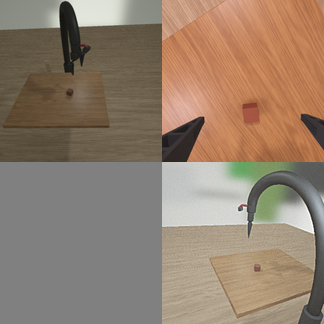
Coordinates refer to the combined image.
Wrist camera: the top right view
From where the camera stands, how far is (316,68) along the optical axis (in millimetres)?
411

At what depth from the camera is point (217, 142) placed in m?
0.449

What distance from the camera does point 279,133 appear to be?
17.45 inches

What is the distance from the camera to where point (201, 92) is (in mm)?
425

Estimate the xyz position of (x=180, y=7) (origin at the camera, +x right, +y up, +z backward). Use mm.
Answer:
(-505, 592, -1245)

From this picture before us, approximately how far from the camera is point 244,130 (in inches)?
17.42

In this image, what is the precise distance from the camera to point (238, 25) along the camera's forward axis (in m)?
0.396

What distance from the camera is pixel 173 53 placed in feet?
1.341

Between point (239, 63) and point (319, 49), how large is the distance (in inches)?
8.48

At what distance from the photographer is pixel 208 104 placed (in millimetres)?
431

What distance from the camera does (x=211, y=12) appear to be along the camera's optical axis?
1.283 feet

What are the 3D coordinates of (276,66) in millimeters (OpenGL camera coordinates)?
(90, 38, -412)

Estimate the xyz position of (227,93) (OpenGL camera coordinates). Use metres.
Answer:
(-0.043, -0.035, -0.425)

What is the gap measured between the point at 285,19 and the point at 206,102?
0.308m
